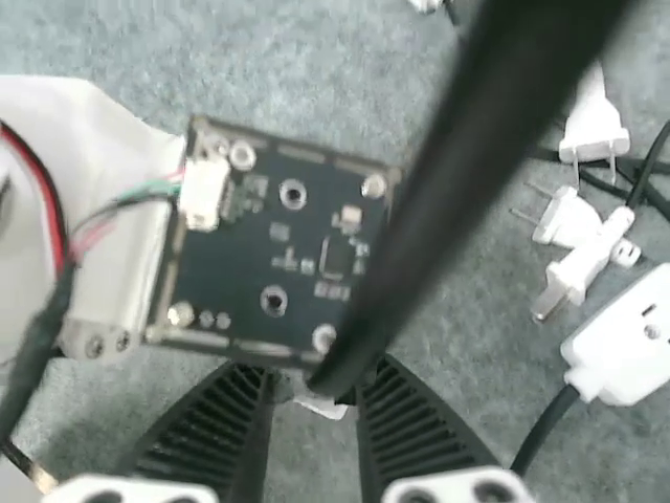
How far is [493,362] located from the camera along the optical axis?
0.197m

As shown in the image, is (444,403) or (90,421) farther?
(90,421)

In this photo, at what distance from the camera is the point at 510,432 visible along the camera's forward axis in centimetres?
19.1

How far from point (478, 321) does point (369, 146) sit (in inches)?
3.66

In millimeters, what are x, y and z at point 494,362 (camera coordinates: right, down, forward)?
(68, 48, 197)

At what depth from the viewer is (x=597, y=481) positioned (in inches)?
7.21

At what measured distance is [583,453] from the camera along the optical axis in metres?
0.186

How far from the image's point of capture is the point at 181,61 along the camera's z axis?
27.0 cm

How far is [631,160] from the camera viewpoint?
202 mm

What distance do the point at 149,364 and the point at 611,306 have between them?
0.635 feet

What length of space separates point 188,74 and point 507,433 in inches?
9.37

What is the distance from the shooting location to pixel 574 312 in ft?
0.644

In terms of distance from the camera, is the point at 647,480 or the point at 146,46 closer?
the point at 647,480

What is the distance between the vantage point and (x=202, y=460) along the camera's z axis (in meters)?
0.082

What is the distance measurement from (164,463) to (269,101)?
198 mm

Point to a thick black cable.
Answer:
[471, 157]

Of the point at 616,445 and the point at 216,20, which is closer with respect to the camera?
the point at 616,445

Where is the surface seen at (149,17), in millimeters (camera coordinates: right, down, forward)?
(-106, -135, 281)
